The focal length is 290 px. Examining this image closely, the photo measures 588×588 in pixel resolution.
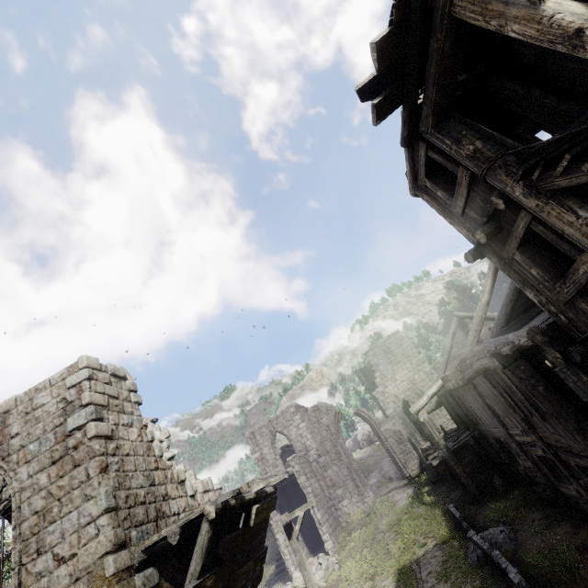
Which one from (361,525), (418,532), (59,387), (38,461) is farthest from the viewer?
(361,525)

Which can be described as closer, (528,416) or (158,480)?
(158,480)

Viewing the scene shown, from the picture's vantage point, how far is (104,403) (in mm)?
8023

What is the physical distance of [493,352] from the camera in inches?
334

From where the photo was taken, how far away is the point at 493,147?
18.0ft

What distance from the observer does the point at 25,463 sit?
7.23 meters

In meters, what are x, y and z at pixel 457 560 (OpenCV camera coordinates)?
(6.30, 10.31, 11.35)

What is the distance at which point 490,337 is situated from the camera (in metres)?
8.93

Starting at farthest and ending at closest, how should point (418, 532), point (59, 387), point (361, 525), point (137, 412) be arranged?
point (361, 525)
point (418, 532)
point (137, 412)
point (59, 387)

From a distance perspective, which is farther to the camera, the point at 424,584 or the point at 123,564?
the point at 424,584

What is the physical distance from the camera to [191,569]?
6066 millimetres

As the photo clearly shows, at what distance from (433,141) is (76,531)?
11.3m

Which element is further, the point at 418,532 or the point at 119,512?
the point at 418,532

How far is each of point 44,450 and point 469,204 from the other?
11894mm

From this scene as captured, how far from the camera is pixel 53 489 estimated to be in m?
6.78

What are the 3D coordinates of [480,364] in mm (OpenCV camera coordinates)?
(6457, 2439, 10203)

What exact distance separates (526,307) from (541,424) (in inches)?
138

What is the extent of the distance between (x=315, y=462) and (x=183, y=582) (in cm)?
2200

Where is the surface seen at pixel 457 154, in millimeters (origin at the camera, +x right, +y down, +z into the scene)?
(3312, -2811, 5938)

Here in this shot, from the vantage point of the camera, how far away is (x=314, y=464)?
88.4 feet

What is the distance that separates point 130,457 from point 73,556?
2.10 metres

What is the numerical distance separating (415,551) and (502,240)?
15.3m

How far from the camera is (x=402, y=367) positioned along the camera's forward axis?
95.1 ft
